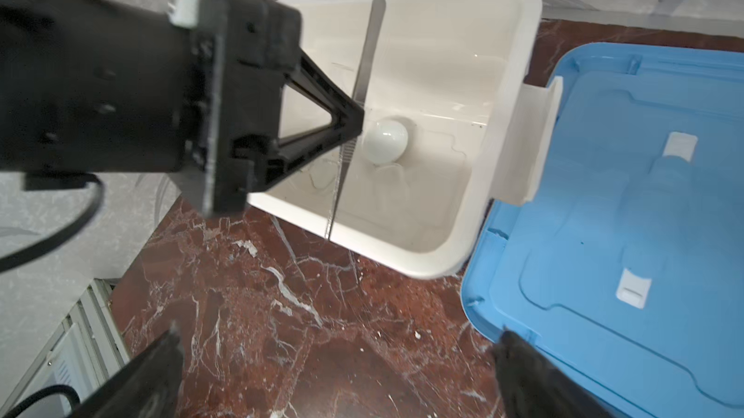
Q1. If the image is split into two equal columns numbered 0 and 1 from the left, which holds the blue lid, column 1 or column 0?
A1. Column 1.

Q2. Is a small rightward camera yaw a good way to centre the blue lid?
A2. Yes.

